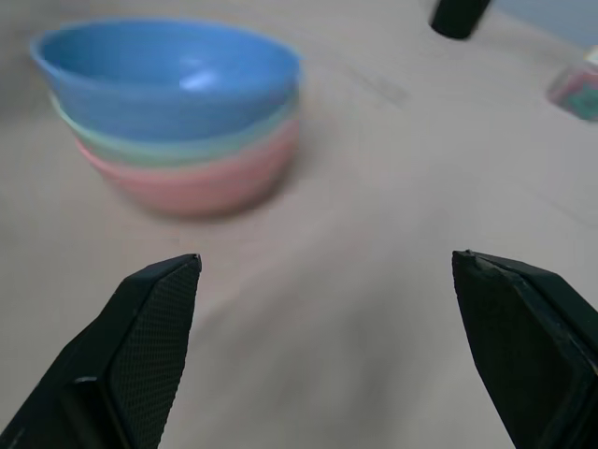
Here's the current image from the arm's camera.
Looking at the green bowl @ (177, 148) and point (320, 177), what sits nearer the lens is the green bowl @ (177, 148).
